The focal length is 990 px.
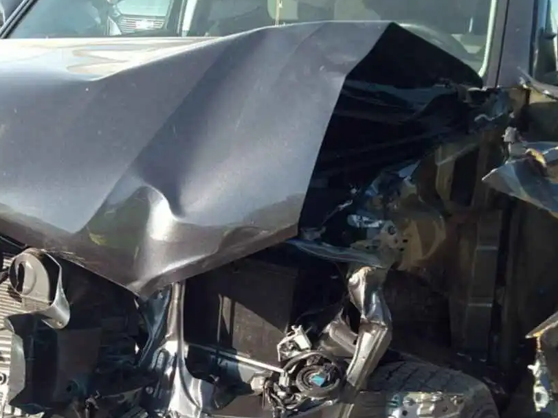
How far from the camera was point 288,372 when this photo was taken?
2.05m

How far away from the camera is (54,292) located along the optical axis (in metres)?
2.03

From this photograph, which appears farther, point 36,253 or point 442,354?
point 442,354

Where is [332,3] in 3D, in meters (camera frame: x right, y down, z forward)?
(0.17, -0.69, 3.44)

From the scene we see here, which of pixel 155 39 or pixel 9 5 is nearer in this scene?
pixel 155 39

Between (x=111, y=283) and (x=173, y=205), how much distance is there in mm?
333

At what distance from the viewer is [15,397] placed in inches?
77.9

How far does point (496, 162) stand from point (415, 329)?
53 centimetres

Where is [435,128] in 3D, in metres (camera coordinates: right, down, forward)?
(0.45, -0.23, 2.97)

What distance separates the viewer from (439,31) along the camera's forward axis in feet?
10.8

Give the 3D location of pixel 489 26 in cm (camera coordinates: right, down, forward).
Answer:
(65, -57, 326)

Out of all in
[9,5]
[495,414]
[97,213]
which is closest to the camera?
[97,213]

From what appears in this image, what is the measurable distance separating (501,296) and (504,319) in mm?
76

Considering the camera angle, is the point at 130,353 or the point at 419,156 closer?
the point at 130,353

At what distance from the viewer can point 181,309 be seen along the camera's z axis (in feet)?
7.05

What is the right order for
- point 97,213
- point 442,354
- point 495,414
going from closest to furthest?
point 97,213, point 495,414, point 442,354

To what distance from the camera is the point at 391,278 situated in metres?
2.61

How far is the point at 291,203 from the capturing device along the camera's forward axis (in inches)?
75.7

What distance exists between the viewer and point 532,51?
325cm

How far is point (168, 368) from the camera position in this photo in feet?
6.97

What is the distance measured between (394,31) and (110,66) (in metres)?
0.66

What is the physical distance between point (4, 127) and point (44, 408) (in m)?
0.61

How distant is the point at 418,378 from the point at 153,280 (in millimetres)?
769
